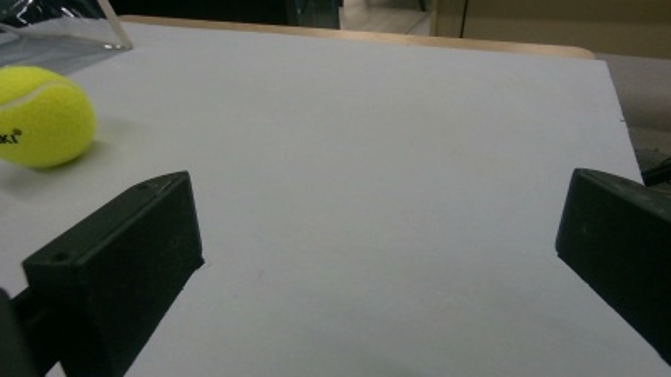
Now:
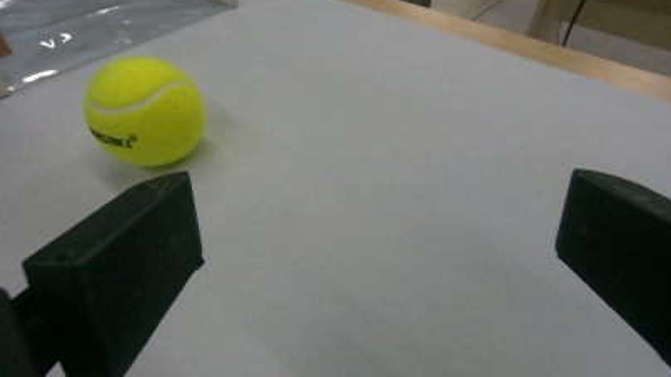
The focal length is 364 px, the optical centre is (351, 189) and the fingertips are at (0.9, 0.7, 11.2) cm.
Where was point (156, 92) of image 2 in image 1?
[35, 89]
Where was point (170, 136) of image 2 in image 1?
[55, 127]
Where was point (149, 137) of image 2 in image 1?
[34, 129]
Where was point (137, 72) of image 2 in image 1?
[14, 75]
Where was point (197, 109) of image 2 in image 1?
[83, 105]
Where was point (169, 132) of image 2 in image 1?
[54, 124]
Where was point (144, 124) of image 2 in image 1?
[26, 116]
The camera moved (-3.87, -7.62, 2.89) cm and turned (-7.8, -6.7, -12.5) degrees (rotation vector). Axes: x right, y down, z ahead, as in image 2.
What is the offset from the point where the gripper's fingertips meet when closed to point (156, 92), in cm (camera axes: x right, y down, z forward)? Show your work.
Same point in image 1: (35, 89)
Lens distortion: small
With the camera's turn undone = (35, 89) rotated by (7.8, 6.7, 12.5) degrees = (120, -16)
Parallax in y = -16 - 92 = -108 px
Pixels from centre = -16 - 189 = -205 px
Depth = (focal length × move down - pixels from centre × move ahead) / parallax = (364 × (-7.62) - (-205) × 2.89) / (-108) = (-2773.68 - (-592.45)) / (-108) = -2181.23 / (-108) = 20.2 cm
Right of the camera = (x - centre x) × depth / focal length = (156 - 351) × 20.2 / 364 = -10.8 cm
Down from the camera = (y - centre y) × depth / focal length = (92 - 189) × 20.2 / 364 = -5.4 cm
From the fingertips = (right, down, depth) - fingertips = (-10.8, -5.4, 20.2) - (0.9, 0.7, 11.2) = (-11.7, -6.1, 9.0) cm
If I closed now, would that point be between the fingertips? no
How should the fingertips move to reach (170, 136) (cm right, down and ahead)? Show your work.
Same point in image 1: (55, 127)
Lens distortion: small
With the camera's turn undone = (55, 127) rotated by (7.8, 6.7, 12.5) degrees = (133, 25)
Parallax in y = 25 - 136 = -111 px
Pixels from centre = 25 - 189 = -164 px
Depth = (focal length × move down - pixels from centre × move ahead) / parallax = (364 × (-7.62) - (-164) × 2.89) / (-111) = (-2773.68 - (-473.96)) / (-111) = -2299.72 / (-111) = 20.7 cm
Right of the camera = (x - centre x) × depth / focal length = (170 - 351) × 20.7 / 364 = -10.3 cm
Down from the camera = (y - centre y) × depth / focal length = (136 - 189) × 20.7 / 364 = -3.0 cm
From the fingertips = (right, down, depth) - fingertips = (-10.3, -3.0, 20.7) - (0.9, 0.7, 11.2) = (-11.2, -3.7, 9.5) cm
If I closed now, would that point be between the fingertips? no
